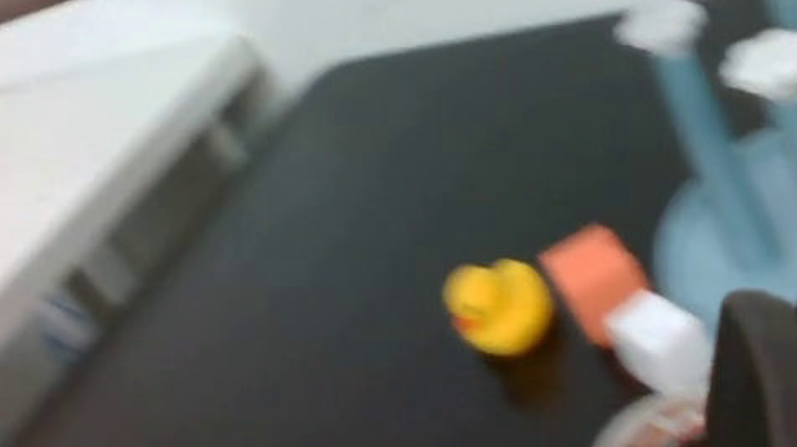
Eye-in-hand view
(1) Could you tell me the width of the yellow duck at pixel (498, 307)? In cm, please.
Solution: 5.1 cm
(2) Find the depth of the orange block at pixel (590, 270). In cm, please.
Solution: 46.9 cm
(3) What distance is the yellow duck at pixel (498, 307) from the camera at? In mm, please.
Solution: 494 mm
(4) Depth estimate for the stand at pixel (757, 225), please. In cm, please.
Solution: 45.5 cm
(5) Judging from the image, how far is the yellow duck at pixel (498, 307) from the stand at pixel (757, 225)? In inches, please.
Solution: 5.0 in
